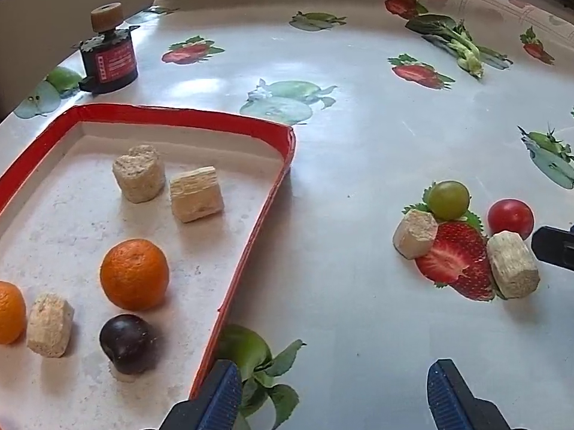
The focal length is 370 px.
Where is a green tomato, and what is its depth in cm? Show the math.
Pixel: (448, 199)
Opposite edges: (445, 180), (449, 221)
Span in the image = sqrt((449 - 445)^2 + (221 - 180)^2) = 41 px
Real span: about 2.7 cm
Depth = focal length * real span / span in the image = 370 * 2.7 / 41 = 24.4 cm
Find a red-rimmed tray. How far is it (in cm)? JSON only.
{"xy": [207, 262], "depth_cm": 19.6}
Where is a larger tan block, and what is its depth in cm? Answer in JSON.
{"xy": [512, 265], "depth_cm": 19.6}
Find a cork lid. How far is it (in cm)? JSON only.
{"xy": [108, 17], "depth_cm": 24.0}
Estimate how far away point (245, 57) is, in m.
0.35
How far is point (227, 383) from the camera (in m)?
0.10
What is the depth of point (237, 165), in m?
0.24
